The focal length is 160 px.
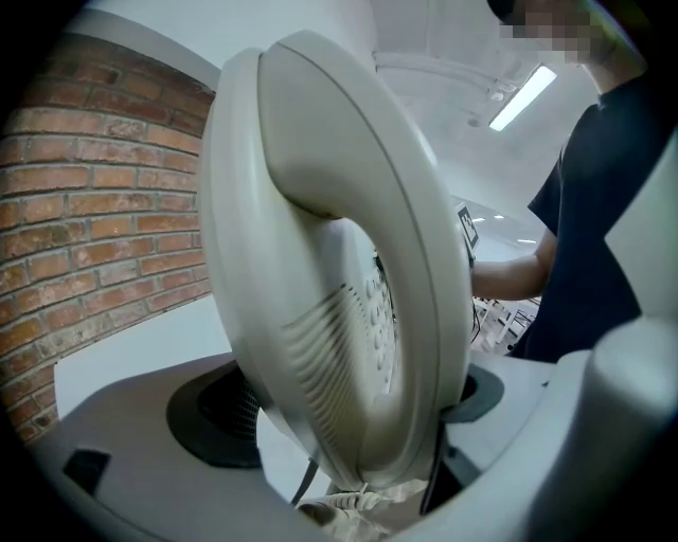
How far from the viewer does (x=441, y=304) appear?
4.3 cm

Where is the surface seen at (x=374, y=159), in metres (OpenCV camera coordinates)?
(0.010, -0.034, 0.043)

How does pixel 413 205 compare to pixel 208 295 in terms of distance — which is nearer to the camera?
pixel 413 205

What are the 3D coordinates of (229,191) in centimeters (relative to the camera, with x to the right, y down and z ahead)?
(-3.7, -2.6, 4.4)

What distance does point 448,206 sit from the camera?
0.137ft

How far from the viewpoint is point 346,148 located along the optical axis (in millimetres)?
45

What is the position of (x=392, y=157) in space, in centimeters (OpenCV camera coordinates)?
(1.6, -3.4, 4.1)

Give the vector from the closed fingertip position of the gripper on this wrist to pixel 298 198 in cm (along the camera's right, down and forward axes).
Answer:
(-2.4, -8.1, -5.2)

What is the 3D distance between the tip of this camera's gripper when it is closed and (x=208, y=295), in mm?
648

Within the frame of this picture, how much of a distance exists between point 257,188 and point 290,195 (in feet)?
0.043

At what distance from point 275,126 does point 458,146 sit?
3616 millimetres

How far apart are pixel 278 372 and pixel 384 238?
59mm

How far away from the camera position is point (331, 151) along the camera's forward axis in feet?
0.151

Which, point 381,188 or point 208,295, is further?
point 208,295

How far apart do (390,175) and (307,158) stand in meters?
0.028

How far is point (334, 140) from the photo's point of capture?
4.5 cm

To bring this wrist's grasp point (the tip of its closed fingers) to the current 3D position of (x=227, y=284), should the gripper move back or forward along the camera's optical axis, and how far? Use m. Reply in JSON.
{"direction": "back", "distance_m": 0.063}

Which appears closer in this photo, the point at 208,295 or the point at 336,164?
the point at 336,164

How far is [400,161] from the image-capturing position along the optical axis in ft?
0.134

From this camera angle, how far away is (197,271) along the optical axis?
444mm

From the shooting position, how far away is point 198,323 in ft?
1.245

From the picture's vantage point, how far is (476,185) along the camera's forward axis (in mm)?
2251

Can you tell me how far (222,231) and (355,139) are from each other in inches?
2.08

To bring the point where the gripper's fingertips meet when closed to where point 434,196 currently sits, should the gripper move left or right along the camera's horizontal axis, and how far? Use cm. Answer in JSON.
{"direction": "right", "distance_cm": 2.0}

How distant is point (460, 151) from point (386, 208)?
142.52 inches
